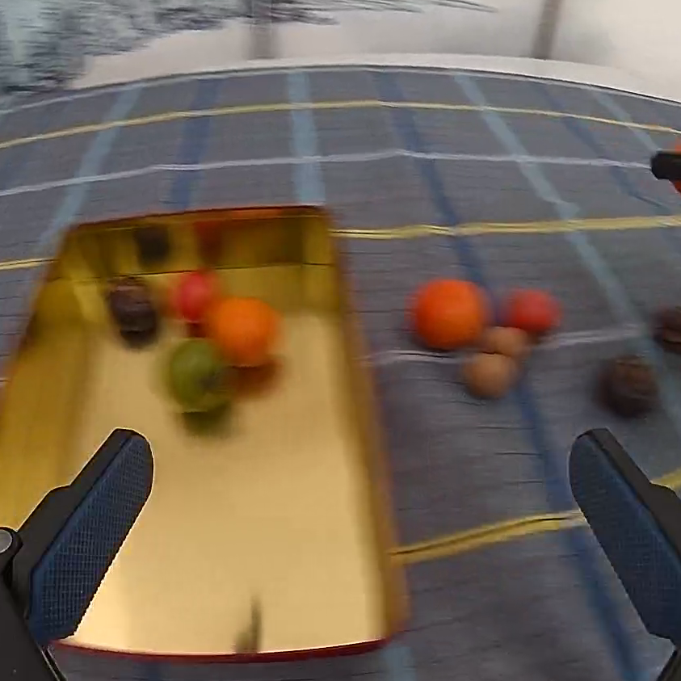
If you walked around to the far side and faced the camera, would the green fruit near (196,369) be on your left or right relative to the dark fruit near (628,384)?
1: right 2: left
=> 1: right
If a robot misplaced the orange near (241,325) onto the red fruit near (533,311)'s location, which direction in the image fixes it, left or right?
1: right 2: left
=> 2: left
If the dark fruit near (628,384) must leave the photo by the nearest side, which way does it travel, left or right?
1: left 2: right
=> 2: right
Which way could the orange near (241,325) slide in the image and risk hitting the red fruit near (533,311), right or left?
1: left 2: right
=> 2: right
